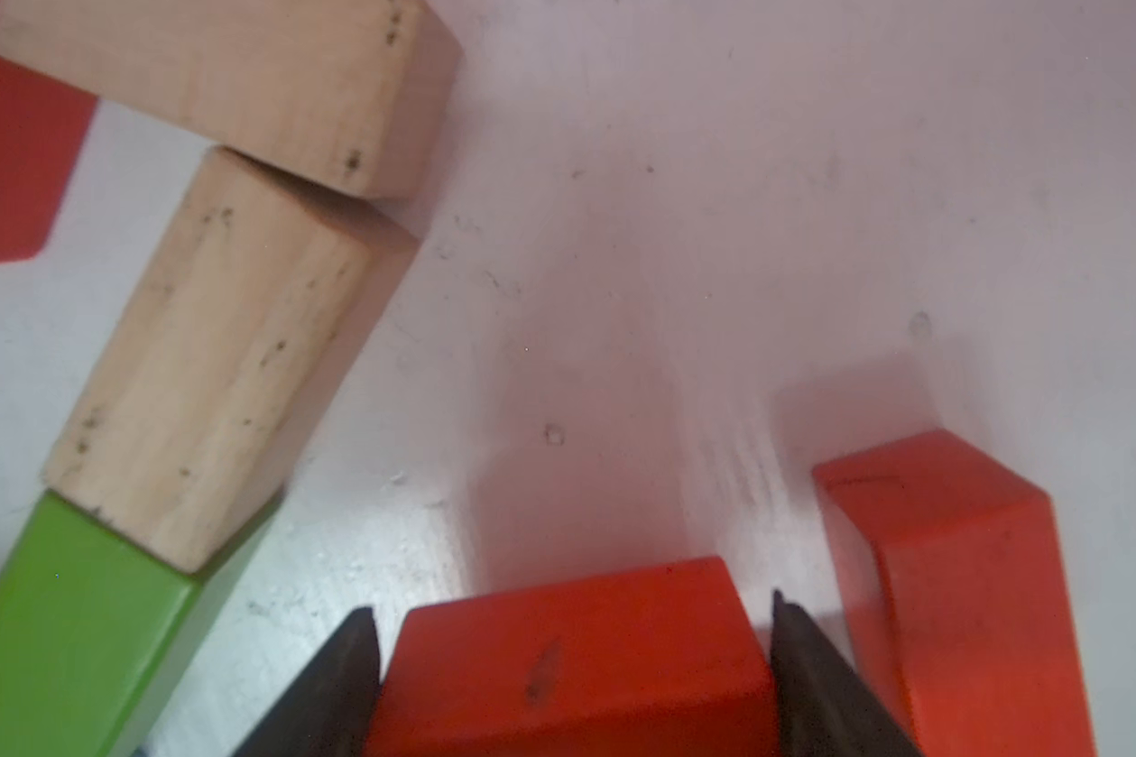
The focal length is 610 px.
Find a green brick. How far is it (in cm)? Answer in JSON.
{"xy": [96, 620], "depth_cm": 10.7}
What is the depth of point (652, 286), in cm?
12.3
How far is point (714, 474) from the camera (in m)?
0.130
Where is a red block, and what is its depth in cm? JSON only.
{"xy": [945, 549], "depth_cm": 10.4}
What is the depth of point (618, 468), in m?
0.130
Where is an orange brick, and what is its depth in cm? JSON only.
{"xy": [577, 706], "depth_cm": 7.8}
